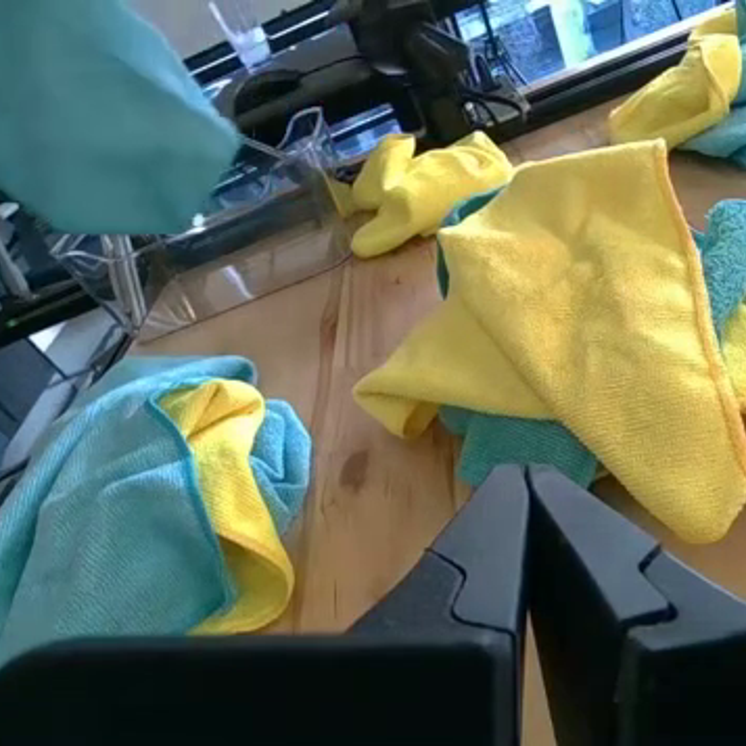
**Question:** in the photo, which way should the gripper shift sideways to get out of the way of the teal towel at pixel (92,556)?
**Answer:** Right.

**Question:** In which vertical direction, as seen in the image, should the gripper move to get closer to the teal towel at pixel (92,556)?
**Answer:** Down.

